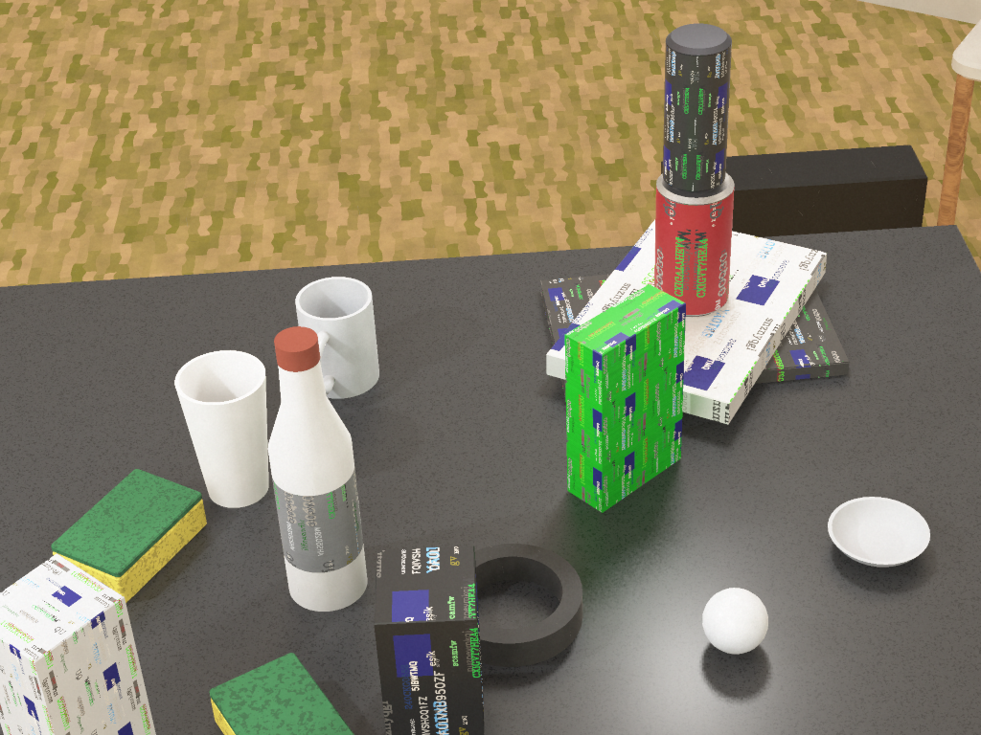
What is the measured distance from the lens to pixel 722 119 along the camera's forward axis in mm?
1426

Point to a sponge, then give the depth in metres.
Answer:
(133, 531), 1.337 metres

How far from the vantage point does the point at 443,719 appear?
46.16 inches

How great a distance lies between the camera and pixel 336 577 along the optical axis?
4.228 ft

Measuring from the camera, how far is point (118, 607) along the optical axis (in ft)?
3.361

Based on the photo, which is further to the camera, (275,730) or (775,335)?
(775,335)

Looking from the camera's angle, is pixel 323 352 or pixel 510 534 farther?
pixel 323 352

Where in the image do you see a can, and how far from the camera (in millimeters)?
[695, 107], 1410 millimeters

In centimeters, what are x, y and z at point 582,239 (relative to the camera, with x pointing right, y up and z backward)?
(16.9, 23.4, -318.8)

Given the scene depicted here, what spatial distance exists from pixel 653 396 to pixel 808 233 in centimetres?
168.3

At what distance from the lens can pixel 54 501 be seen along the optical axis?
142.1 cm

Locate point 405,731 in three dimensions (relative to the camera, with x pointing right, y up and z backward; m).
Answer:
(-0.057, -0.247, -1.179)

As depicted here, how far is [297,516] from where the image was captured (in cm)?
125.2

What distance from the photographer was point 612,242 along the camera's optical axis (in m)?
3.176

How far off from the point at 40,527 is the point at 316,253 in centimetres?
182.4

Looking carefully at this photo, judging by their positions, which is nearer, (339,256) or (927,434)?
(927,434)

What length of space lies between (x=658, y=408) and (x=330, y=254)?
187.4 centimetres

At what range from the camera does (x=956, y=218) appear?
125.79 inches

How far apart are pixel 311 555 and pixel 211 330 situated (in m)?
0.396
